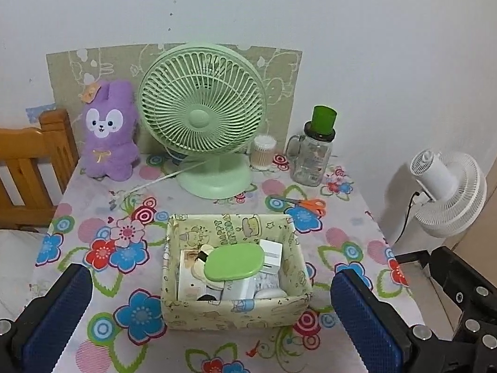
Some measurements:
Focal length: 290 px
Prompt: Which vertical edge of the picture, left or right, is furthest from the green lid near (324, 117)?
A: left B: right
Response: A

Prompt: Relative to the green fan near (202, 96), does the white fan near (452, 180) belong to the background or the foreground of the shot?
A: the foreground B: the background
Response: B

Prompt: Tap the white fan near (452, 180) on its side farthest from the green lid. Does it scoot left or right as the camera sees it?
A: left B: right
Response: A

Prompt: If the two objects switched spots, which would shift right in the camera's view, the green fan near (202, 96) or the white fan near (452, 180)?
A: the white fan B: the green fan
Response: B

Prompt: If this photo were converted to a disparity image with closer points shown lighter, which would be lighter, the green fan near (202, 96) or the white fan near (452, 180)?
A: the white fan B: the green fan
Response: B

